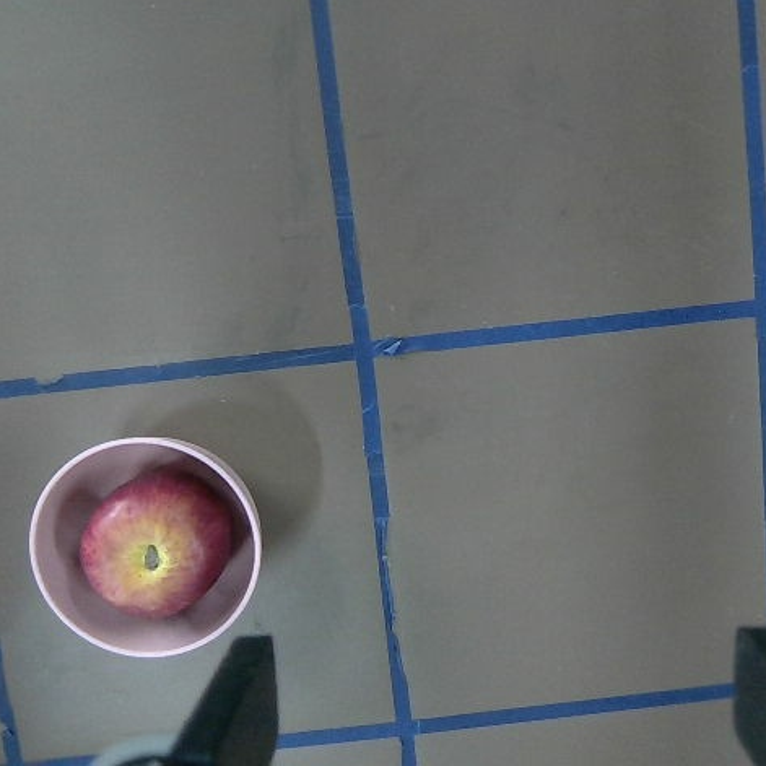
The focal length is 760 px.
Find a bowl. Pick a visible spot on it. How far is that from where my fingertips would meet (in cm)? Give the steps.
Where the fingertips would meet: pixel (500, 650), depth ≈ 16.0 cm
Bowl: pixel (106, 465), depth ≈ 41.3 cm
Forward = object depth - fingertip depth = 41.3 - 16.0 = 25.3 cm
Right of the fingertips ≈ -19.6 cm
Down from the fingertips ≈ -1.0 cm
Distance = √(forward² + right² + down²) = √(25.3² + (-19.6)² + (-1.0)²) = 32.0 cm
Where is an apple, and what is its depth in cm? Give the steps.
Location: (156, 537)
Edge pixels: (108, 498), (207, 589)
Span in pixels = √((207 - 108)² + (589 - 498)²) = 134 px
Actual span ≈ 6.9 cm
Depth = focal length × actual span / span in pixels = 760 × 6.9 / 134 = 39.1 cm
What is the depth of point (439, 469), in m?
0.45
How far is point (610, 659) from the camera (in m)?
0.47
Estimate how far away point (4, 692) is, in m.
0.46
